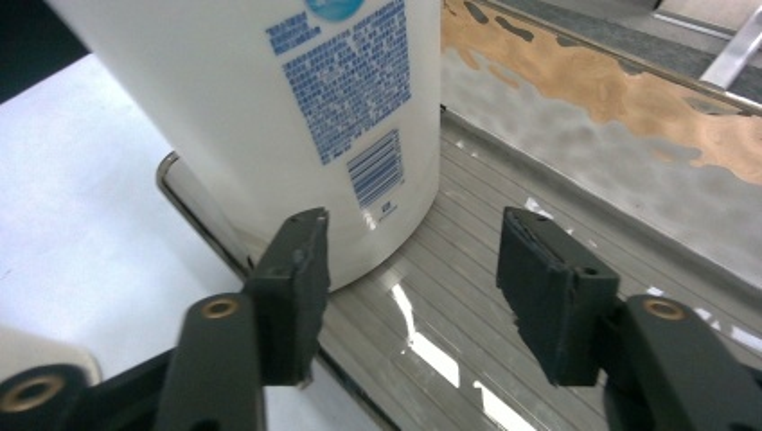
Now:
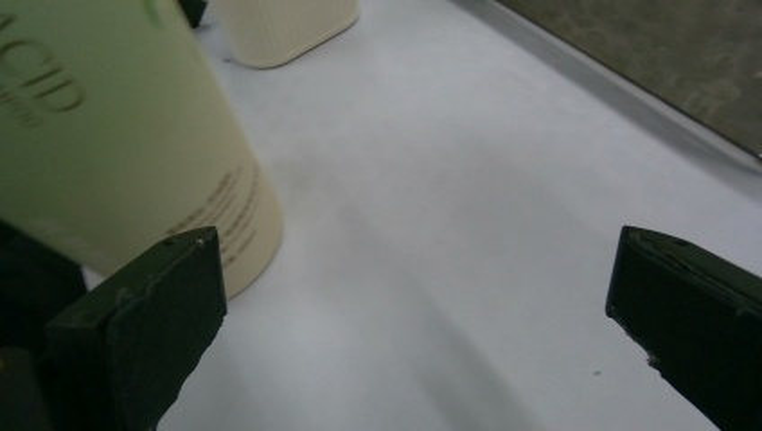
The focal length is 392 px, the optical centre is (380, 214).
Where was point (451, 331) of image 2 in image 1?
out of view
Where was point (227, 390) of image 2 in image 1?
out of view
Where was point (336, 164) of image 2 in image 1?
out of view
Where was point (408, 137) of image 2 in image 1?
out of view
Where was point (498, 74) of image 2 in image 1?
out of view
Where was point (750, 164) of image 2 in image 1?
out of view
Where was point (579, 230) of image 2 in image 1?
out of view
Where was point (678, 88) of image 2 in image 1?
out of view
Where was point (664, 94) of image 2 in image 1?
out of view
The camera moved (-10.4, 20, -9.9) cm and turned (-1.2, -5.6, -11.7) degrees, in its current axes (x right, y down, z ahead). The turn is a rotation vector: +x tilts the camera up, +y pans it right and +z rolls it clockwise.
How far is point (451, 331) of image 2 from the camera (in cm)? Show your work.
Match in image 1: out of view, so can't triangulate
Depth by eye ≈ 16.3 cm
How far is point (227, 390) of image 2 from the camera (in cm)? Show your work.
Match in image 1: out of view, so can't triangulate
Depth by eye ≈ 15.7 cm
